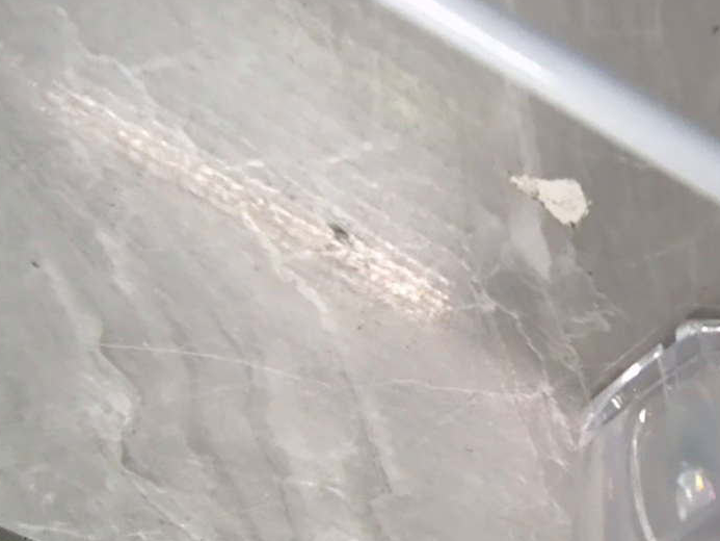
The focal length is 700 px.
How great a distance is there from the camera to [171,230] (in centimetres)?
14.0

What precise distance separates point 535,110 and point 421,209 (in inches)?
1.01

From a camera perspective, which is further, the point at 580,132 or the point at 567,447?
the point at 567,447

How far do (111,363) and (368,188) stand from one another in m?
0.063

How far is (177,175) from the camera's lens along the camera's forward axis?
136 millimetres

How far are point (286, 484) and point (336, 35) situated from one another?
8.5cm

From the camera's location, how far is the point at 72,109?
13.7 cm

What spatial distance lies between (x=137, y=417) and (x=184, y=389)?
1.3cm

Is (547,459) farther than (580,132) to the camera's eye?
Yes

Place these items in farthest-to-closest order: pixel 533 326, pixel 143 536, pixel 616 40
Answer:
1. pixel 143 536
2. pixel 533 326
3. pixel 616 40

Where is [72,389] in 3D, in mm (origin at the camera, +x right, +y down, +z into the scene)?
(-53, 23, 159)

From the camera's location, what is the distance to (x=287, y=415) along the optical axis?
14.8 cm

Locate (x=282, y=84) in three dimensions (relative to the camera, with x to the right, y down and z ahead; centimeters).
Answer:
(-1.1, -2.8, 12.5)

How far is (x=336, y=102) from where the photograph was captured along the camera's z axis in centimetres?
12.3

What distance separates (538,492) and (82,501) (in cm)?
9.8

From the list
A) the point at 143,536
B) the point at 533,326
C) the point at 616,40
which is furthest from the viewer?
the point at 143,536

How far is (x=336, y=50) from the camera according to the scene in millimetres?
120

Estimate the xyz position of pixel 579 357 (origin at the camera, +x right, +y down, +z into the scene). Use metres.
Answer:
(0.041, 0.015, 0.126)

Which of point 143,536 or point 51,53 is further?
point 143,536

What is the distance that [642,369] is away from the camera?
12.3 cm

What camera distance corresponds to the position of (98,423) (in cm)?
16.1

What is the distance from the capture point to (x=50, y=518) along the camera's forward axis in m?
0.175

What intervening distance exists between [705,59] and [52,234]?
118 millimetres
